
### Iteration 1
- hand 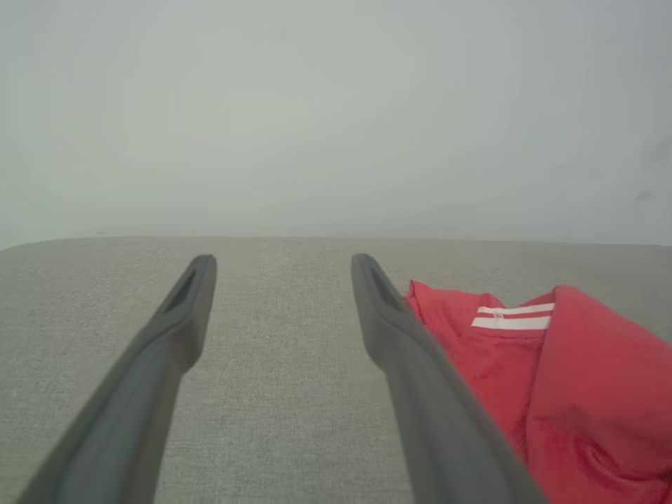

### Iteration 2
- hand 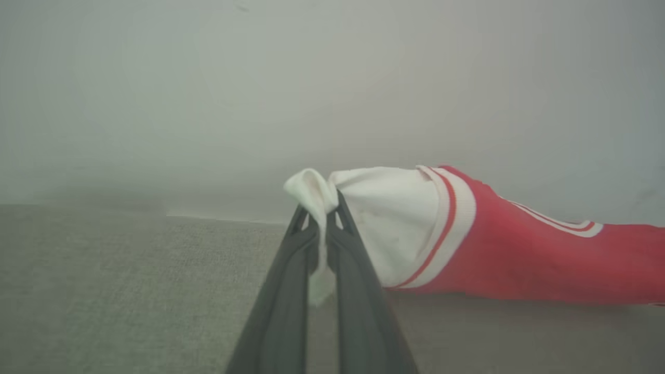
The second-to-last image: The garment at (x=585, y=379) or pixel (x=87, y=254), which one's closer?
the garment at (x=585, y=379)
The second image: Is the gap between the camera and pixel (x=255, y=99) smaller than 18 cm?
no
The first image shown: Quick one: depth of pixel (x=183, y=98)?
52.7 cm
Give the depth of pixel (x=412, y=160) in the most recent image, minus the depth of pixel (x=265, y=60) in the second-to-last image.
-11.8 cm
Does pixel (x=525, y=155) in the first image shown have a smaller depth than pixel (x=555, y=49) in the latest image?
no
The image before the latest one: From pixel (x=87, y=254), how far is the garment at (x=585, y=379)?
47.9 cm
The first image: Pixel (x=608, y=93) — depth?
62.8 cm
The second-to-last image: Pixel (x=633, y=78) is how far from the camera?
62.0 cm
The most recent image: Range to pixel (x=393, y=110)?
35.5 cm
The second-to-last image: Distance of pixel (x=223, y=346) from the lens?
27.2 cm
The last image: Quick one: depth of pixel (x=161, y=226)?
23.3 cm
